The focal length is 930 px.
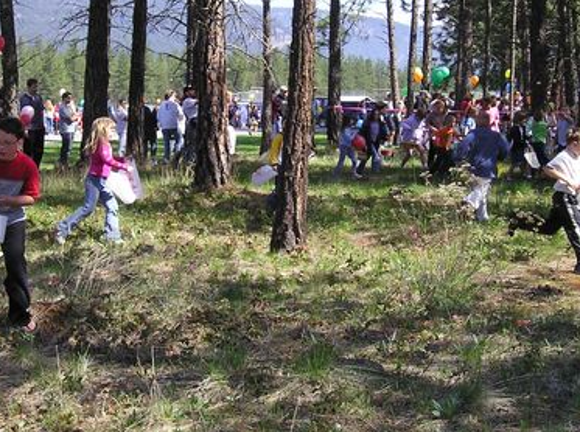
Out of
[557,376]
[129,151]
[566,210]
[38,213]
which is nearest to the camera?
[557,376]

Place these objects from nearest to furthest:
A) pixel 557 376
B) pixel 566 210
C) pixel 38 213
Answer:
1. pixel 557 376
2. pixel 566 210
3. pixel 38 213

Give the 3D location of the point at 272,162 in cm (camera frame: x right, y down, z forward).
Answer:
(-25, -77, 1332)

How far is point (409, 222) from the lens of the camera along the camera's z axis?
445 inches

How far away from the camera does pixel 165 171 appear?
14.7 meters

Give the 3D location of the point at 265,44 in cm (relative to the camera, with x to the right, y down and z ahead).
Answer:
(-31, -212, 1140)

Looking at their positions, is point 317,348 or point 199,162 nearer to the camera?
point 317,348

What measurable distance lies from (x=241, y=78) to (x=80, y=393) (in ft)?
28.0

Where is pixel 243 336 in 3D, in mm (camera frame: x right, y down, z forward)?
(-344, 882, 6880)

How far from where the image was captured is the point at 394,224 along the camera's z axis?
11.4 metres

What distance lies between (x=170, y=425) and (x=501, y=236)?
6.61m

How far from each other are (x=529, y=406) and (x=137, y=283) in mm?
3503

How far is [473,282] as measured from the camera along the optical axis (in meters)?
8.57

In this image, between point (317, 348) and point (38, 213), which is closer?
point (317, 348)

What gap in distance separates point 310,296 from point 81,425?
3088mm

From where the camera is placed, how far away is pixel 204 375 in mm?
6021

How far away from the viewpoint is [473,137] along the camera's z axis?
1209 centimetres

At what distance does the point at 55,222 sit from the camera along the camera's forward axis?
35.9 ft

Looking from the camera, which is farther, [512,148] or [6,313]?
[512,148]

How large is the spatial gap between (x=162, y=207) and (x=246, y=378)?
20.2ft

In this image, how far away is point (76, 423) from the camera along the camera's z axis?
17.3ft

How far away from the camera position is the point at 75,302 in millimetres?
7376

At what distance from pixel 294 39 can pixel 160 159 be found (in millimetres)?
12017
